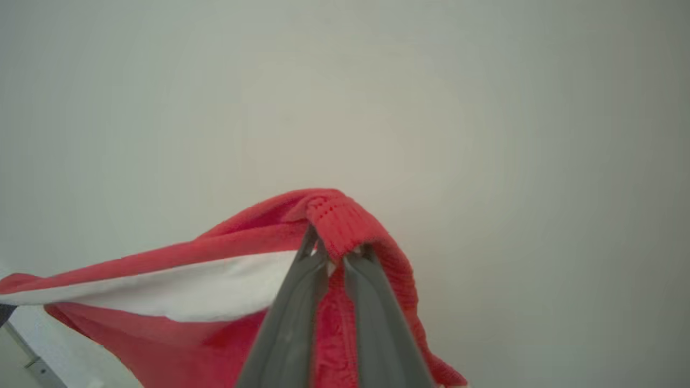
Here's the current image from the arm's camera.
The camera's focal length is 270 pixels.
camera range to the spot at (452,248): 31 centimeters
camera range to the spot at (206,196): 35 centimeters
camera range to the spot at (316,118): 29 centimeters
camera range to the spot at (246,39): 31 centimeters
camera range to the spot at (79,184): 38 centimeters
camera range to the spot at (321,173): 31 centimeters
